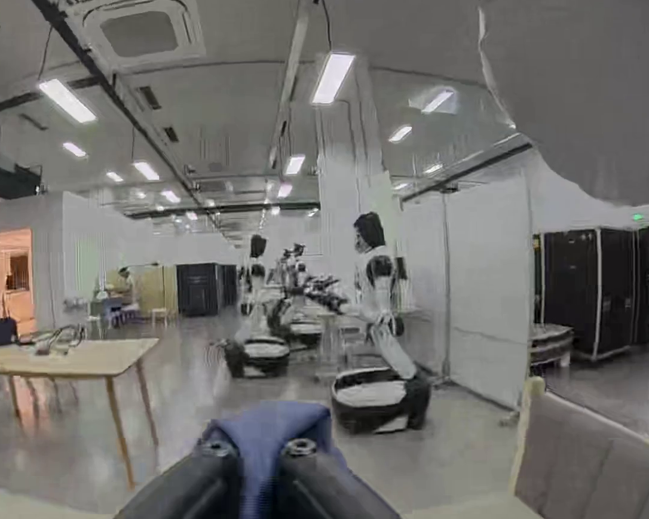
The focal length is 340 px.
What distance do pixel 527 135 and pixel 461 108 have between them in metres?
7.968

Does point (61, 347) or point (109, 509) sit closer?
point (109, 509)

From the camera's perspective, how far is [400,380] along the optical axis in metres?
2.345

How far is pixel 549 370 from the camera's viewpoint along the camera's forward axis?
3168 millimetres

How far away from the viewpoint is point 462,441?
2.005 meters

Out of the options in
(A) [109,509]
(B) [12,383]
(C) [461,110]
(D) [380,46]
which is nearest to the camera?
(A) [109,509]

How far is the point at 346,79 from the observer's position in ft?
19.664

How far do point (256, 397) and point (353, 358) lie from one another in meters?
1.535

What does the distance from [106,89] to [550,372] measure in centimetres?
622.0

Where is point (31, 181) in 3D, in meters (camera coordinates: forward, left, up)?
(4.975, 5.785, 1.749)

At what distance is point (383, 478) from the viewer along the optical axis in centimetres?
165.9

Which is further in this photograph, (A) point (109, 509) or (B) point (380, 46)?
(B) point (380, 46)

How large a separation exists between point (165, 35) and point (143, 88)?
179.59 inches

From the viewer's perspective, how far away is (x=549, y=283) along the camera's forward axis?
3.691 metres

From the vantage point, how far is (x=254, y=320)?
3.603 m

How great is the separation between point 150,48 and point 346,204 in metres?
4.124

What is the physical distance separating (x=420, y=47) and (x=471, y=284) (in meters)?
5.044

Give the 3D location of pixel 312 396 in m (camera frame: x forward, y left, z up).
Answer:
(2.993, 0.079, -1.270)

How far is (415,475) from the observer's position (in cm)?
167.1

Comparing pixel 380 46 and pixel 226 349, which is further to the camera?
pixel 380 46

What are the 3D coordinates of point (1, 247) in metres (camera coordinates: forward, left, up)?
(5.041, 6.930, 0.429)

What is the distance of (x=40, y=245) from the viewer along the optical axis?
206.06 inches

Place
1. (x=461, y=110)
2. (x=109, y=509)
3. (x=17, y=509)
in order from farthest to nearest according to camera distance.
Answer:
1. (x=461, y=110)
2. (x=109, y=509)
3. (x=17, y=509)
